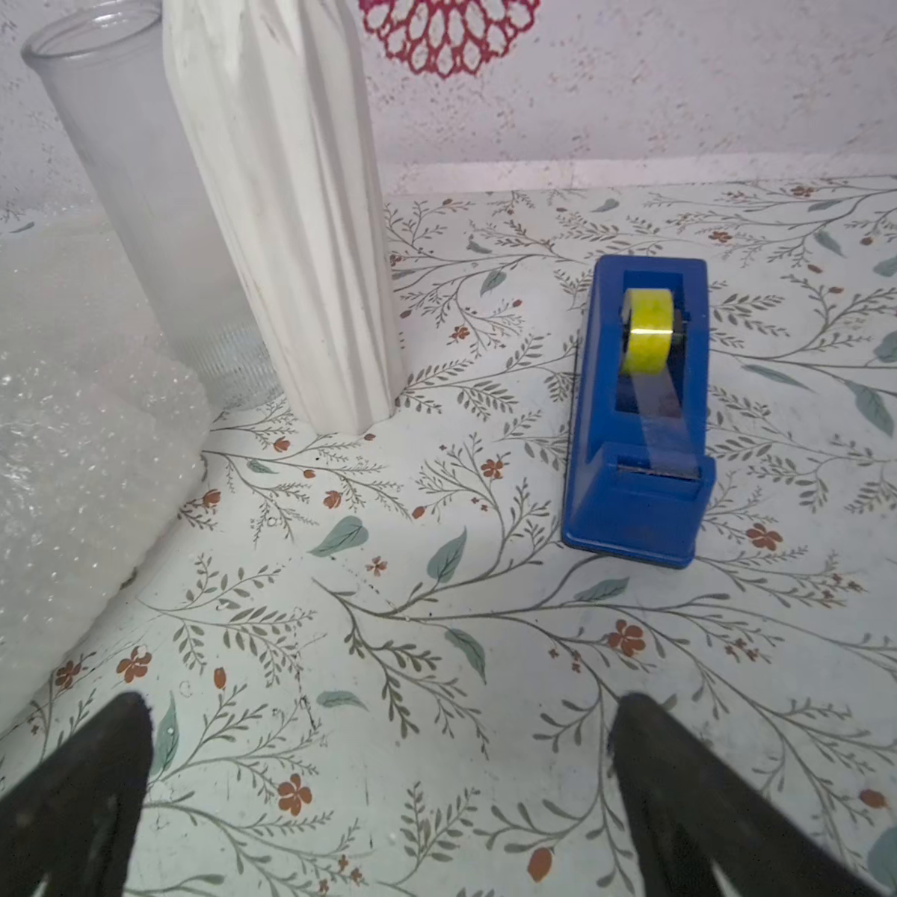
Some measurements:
From the wrist camera's view, if the gripper slides left, is it moving away from or toward the blue tape dispenser?
Answer: away from
Looking at the front of a transparency of this image, is the blue tape dispenser on the left or right of the white vase?
Answer: right
After exchanging the two side halves of this picture, would the left half contain the white vase?
Answer: no
Sorting the blue tape dispenser and the white vase by pixel row counted from the top, largest first, which ends up first in the list: the white vase or the blue tape dispenser?
Answer: the blue tape dispenser
